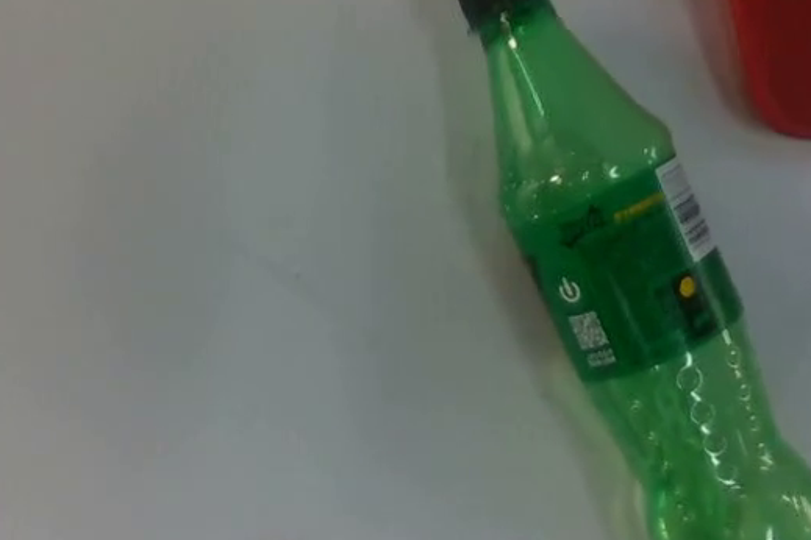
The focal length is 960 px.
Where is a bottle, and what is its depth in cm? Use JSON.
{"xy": [600, 208], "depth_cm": 30.8}
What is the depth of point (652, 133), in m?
0.317
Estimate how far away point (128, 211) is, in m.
0.311
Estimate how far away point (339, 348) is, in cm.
33.1
